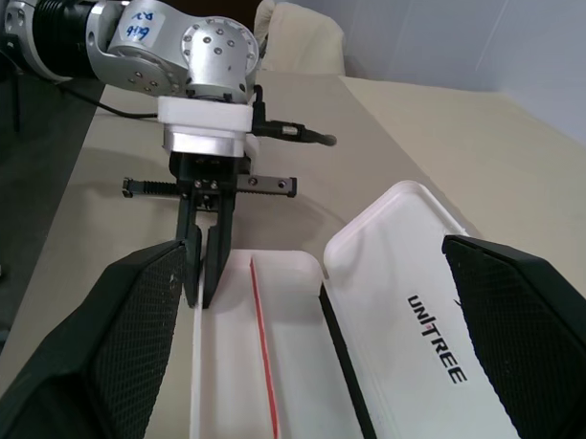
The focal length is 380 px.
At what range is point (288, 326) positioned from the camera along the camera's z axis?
288 mm

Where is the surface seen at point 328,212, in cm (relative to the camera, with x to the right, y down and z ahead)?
(3.9, -0.7, 41.9)

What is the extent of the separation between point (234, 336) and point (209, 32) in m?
0.212

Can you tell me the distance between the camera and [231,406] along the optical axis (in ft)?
0.767

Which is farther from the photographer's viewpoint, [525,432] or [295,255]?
[295,255]

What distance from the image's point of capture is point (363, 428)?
234mm

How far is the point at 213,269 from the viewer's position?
0.273 meters

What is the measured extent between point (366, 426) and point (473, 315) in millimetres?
181

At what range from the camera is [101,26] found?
0.859 ft

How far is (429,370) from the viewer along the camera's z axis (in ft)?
0.708

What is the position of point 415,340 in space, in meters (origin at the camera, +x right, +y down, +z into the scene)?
(0.074, 0.074, 0.230)

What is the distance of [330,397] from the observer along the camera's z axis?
24.9 cm

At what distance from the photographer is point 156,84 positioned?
27.1 cm

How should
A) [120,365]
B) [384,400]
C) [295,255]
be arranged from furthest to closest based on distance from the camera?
[295,255], [384,400], [120,365]

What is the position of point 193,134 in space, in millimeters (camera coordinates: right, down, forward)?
(-63, -55, 241)

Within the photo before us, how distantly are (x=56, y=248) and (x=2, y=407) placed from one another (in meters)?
0.303

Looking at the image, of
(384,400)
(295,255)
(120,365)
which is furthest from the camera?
(295,255)

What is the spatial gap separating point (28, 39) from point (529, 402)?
354mm

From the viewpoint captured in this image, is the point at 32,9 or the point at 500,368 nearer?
the point at 500,368

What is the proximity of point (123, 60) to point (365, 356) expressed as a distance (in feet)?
0.866

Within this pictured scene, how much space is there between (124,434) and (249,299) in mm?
236

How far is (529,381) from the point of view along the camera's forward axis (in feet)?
0.225
